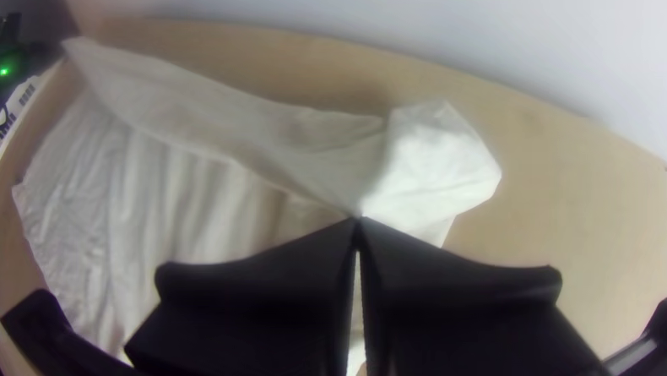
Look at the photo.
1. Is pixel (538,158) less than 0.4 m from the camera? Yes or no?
yes
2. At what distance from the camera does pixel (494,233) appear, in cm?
I'd estimate 21.6 cm.
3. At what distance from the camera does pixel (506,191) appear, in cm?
23.2 cm.
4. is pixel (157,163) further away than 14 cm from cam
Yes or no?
yes
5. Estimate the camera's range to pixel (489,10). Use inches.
Maybe 12.0 in.
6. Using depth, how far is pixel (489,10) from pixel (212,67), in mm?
It comes to 388 mm.
